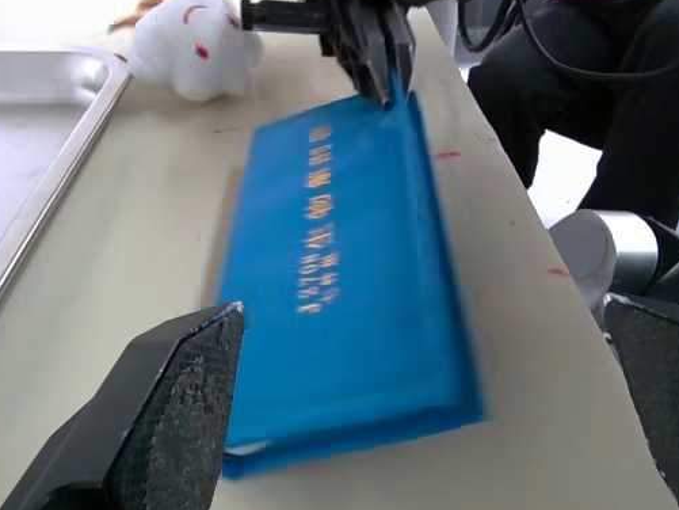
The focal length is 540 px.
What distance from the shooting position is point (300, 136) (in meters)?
0.266

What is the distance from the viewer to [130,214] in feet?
0.875

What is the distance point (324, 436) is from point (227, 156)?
18.6cm

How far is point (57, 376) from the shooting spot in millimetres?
203

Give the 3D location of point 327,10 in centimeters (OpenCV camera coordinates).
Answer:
(-0.6, -12.8, 28.1)

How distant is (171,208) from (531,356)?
0.597 feet

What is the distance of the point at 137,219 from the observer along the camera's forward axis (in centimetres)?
26.4

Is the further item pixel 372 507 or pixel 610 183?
pixel 610 183

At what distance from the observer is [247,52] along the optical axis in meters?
0.318

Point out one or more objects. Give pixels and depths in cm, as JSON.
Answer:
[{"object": "person", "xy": [617, 48], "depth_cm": 85.2}, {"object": "pack", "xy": [342, 278], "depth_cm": 18.8}]

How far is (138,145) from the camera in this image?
1.011 feet

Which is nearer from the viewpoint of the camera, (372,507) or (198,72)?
(372,507)

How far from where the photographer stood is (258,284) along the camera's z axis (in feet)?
0.652

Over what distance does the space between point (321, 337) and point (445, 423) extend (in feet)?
0.155

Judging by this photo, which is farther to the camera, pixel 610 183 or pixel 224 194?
pixel 610 183

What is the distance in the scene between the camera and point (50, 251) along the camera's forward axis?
0.821ft

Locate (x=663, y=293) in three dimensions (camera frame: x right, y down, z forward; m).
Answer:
(0.218, 0.026, 0.342)

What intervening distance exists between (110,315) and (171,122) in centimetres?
14.4
